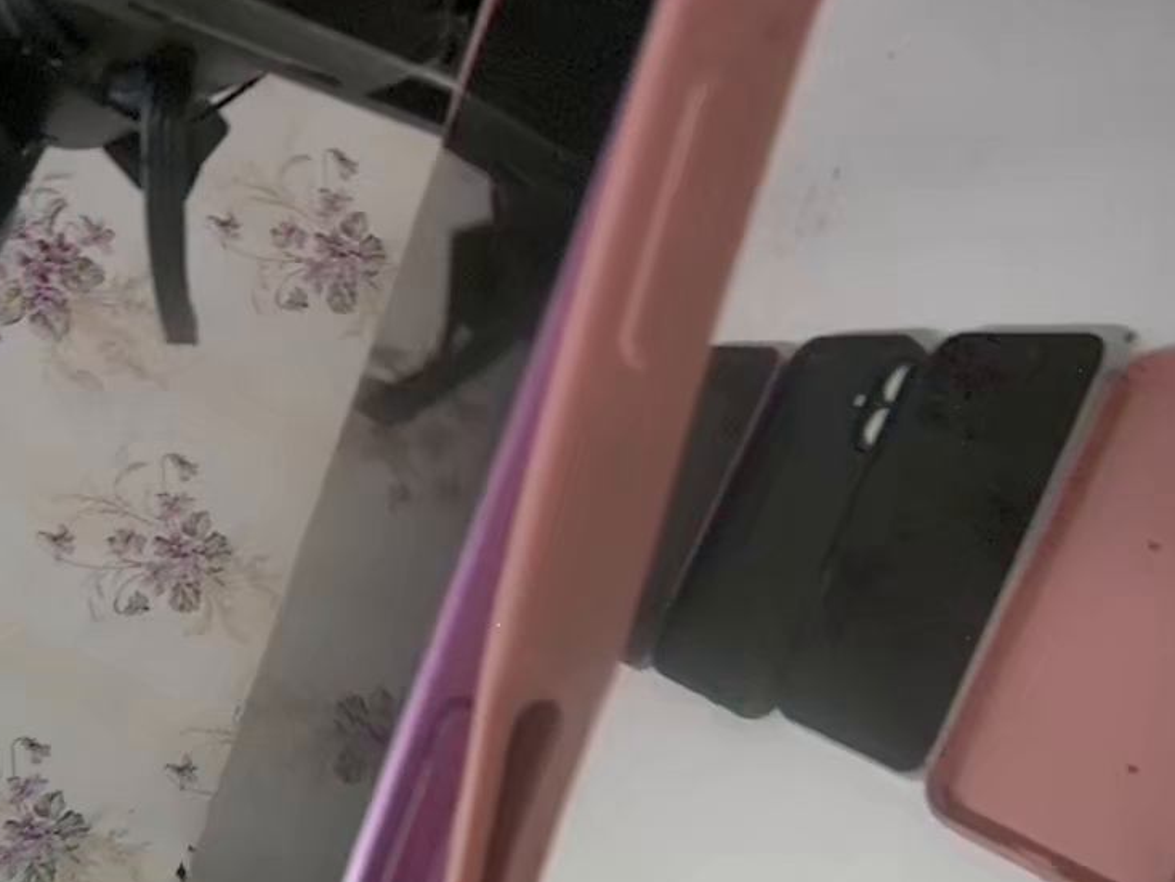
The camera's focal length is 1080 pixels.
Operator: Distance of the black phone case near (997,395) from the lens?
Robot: 36.9 centimeters
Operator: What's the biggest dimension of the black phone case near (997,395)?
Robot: 14.5 centimeters
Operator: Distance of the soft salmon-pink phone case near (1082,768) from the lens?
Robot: 29.8 centimeters
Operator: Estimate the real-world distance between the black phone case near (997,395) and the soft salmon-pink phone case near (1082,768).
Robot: 12.6 centimeters
